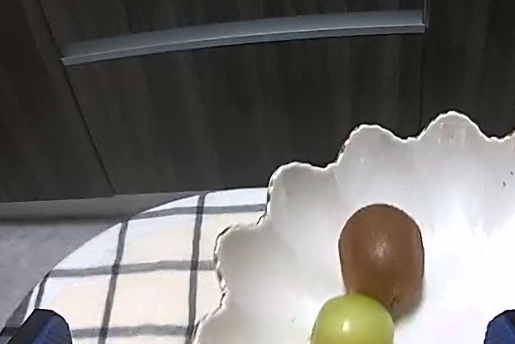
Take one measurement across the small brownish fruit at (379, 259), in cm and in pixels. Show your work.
Physical size ≈ 4.9 cm
Opposite edges: (340, 259), (424, 259)
Size in the image = 424 - 340 = 84 px
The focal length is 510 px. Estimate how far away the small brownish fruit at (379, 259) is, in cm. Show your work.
Distance from the camera = focal length * physical size / size in the image = 510 * 4.9 / 84 = 29.8 cm
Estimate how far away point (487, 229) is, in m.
0.331
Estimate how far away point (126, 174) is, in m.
0.955
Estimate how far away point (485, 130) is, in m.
0.854
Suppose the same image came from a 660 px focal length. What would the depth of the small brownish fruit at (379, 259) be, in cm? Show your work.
Distance from the camera = focal length * physical size / size in the image = 660 * 4.9 / 84 = 38.5 cm
